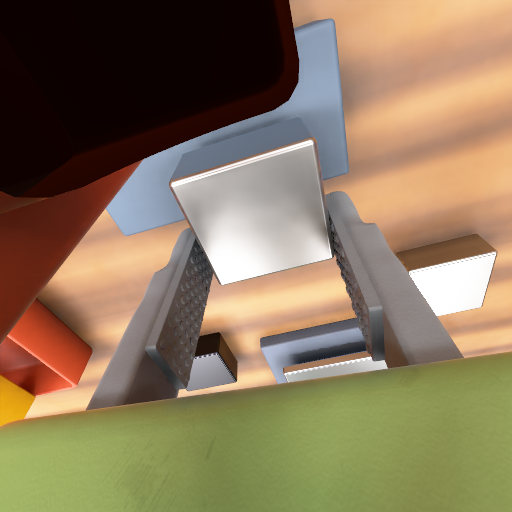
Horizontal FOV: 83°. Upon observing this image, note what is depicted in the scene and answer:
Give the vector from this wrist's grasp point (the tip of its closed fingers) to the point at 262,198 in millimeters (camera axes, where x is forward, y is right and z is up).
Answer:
(-46, -2, 3)

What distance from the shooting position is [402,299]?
0.069 meters

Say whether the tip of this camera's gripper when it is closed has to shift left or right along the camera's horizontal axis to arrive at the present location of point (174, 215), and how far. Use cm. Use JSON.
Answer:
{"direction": "left", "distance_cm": 4.6}

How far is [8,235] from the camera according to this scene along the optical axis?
1.8cm

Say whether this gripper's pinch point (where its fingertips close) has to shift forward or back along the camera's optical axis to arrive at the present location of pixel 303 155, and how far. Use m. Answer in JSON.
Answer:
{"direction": "back", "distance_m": 0.055}

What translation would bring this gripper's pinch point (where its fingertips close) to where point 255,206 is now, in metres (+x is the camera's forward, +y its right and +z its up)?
(-0.044, -0.005, 0.000)

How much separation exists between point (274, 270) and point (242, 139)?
0.052 m

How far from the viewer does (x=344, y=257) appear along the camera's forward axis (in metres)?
0.094

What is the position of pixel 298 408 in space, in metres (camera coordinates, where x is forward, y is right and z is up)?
(0.043, 0.006, -0.023)

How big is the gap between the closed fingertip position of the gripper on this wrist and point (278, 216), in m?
0.042

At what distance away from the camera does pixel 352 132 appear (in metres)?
0.154

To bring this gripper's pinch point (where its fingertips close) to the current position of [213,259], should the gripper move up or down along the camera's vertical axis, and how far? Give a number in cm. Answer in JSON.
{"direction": "down", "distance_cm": 1.8}

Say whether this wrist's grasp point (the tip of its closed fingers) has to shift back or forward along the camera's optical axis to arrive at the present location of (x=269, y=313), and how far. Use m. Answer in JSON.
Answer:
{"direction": "forward", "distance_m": 0.095}

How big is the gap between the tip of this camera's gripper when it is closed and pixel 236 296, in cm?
9.7

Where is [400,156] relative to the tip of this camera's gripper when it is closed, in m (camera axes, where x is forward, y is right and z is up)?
(0.018, 0.077, 0.039)

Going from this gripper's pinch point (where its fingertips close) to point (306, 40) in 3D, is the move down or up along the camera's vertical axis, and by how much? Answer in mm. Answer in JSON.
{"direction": "up", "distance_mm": 61}

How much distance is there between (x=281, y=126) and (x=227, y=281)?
64mm

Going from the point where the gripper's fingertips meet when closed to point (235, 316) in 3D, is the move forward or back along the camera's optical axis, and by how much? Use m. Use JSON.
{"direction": "forward", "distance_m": 0.096}

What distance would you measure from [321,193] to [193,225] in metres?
0.046

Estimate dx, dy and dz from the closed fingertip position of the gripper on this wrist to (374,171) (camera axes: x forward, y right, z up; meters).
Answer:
(0.023, 0.064, 0.032)
